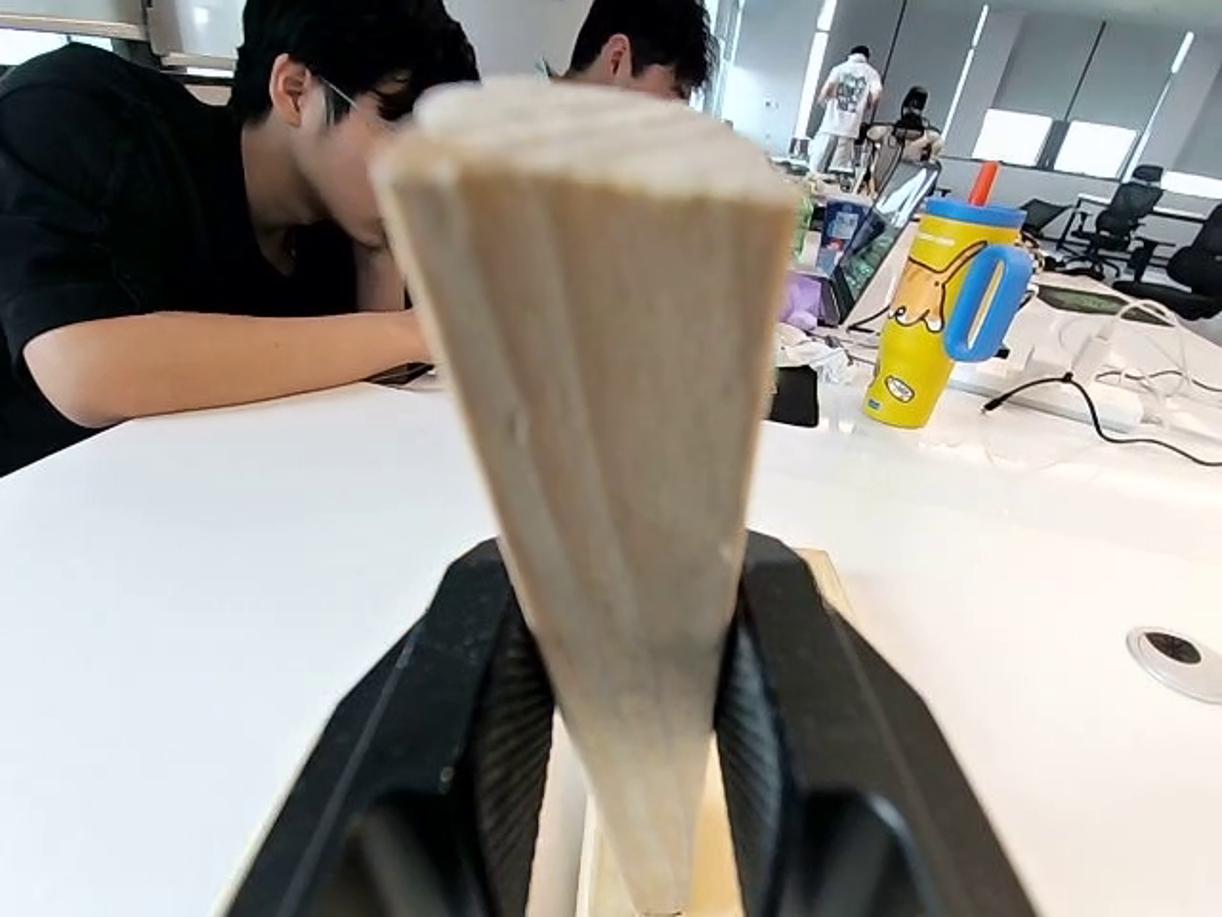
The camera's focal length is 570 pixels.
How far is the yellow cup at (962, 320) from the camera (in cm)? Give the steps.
Actual size: about 10.2 cm
Endpoints: (896, 297), (1002, 334)
Size in pixels = sqrt((1002 - 896)^2 + (334 - 297)^2) = 112 px
Distance = focal length * actual size / size in pixels = 570 * 10.2 / 112 = 51.9 cm
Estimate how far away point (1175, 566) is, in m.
0.431
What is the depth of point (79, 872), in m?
0.193
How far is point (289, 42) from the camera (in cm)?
55.5
